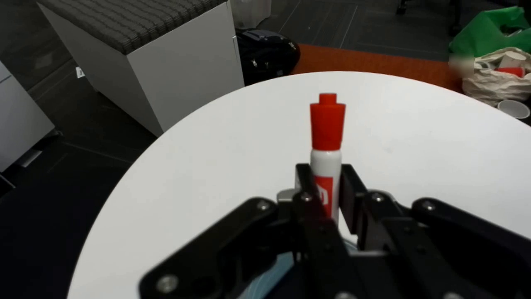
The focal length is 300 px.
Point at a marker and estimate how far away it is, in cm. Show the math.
Pixel: (327, 111)
Opposite edges: (310, 158), (341, 158)
Span in pixels = 341 - 310 = 31 px
Physical span ≈ 1.6 cm
Distance from the camera = focal length × physical span / span in pixels = 300 × 1.6 / 31 = 15.5 cm
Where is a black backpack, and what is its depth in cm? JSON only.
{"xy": [270, 52], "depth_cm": 149.2}
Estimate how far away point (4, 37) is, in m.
2.12
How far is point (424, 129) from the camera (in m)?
0.42
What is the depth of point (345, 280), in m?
0.07
